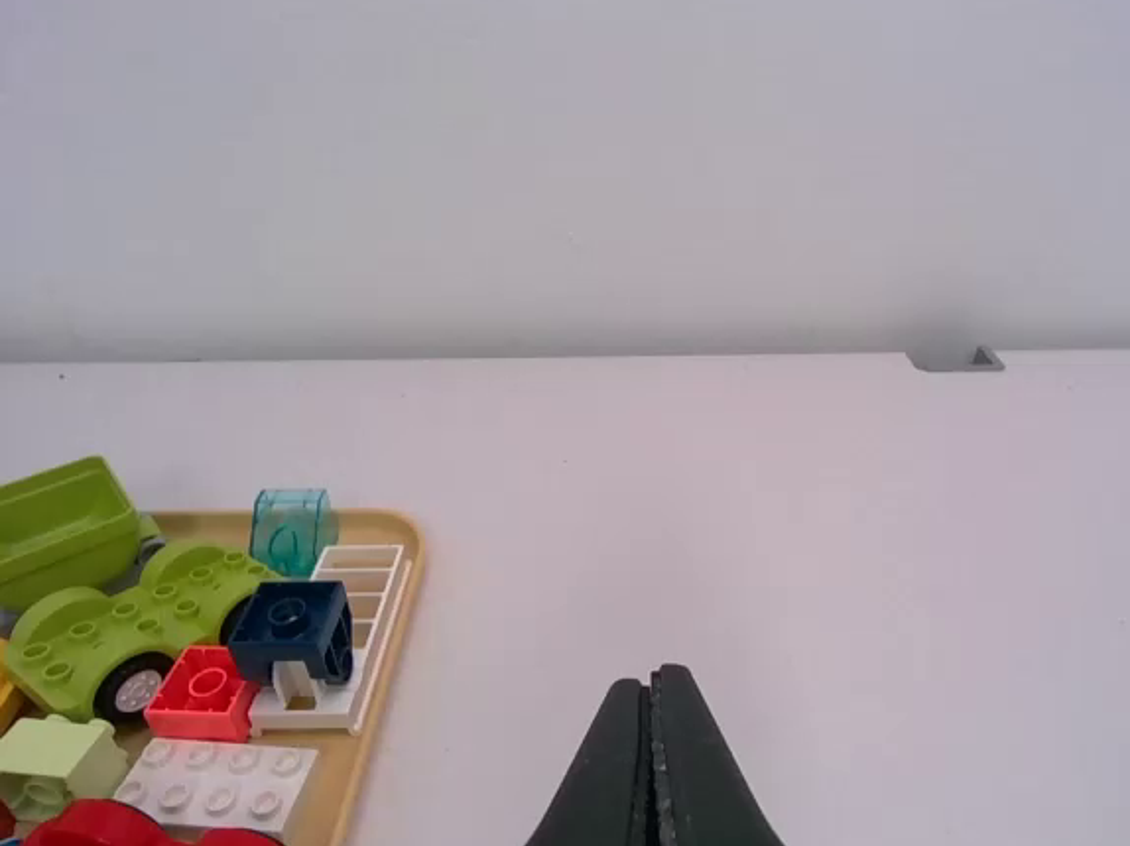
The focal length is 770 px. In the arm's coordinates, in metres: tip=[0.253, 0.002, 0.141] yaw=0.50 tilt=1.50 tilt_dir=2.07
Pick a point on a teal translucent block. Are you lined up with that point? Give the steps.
Teal translucent block: pixel (292, 530)
Spot straight below the gripper: below the image
Error right in the image ≈ -0.173 m
Error up in the image ≈ 0.230 m
Image right, in the arm's axes = (cos(yaw), sin(yaw)) = (cos(0.50), sin(0.50)) = (0.878, 0.479)
Image up, in the arm's axes = (-sin(yaw), cos(yaw)) = (-0.479, 0.878)
Move = error right × image right + error up × image up = -0.173 × (0.878, 0.479) + 0.230 × (-0.479, 0.878) = (-0.262, 0.119) m
New position = tip + move = (0.253, 0.002) + (-0.262, 0.119) = (-0.009, 0.121) m
Length of the move = √((-0.262)² + 0.119²) = 0.288 m
Lined up (within 0.02 m)? 0.288 ≥ 0.02, so no
